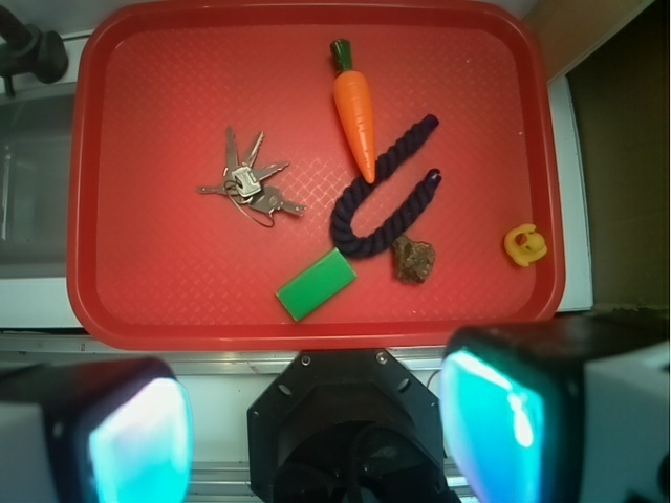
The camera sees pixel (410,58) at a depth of twenty-nine centimetres.
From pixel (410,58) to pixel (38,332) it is forty centimetres.
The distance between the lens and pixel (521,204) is twenty-nine centimetres.
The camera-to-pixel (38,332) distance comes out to twenty-eight centimetres.
